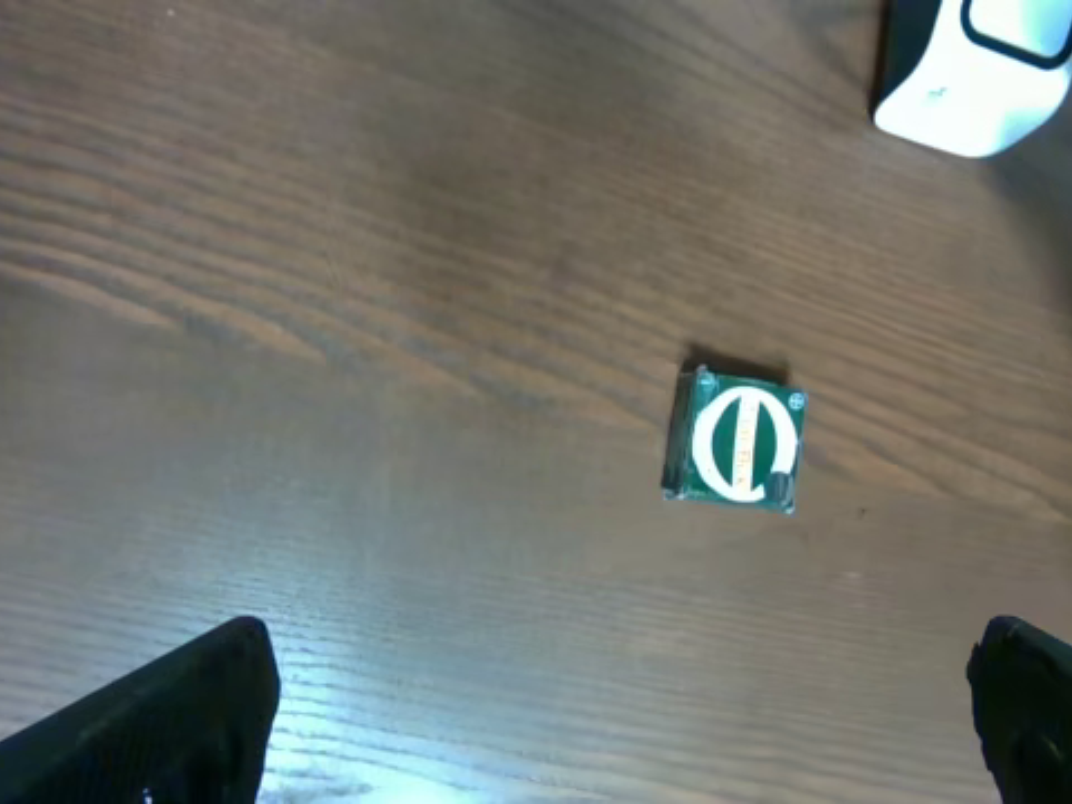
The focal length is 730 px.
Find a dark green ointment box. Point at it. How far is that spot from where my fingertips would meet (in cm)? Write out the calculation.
Where the fingertips would meet: at (611, 661), depth ≈ 9.5 cm
Dark green ointment box: at (738, 416), depth ≈ 36.0 cm
Ahead = object depth − fingertip depth = 36.0 − 9.5 = 26.5 cm
Right of the fingertips ≈ 6.0 cm
Down from the fingertips ≈ -2.8 cm
Straight-line distance = √(ahead² + right² + down²) = √(26.5² + 6.0² + (-2.8)²) = 27.3 cm
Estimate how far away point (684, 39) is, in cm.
38.8
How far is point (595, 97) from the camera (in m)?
0.372
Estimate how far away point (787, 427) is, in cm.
36.7
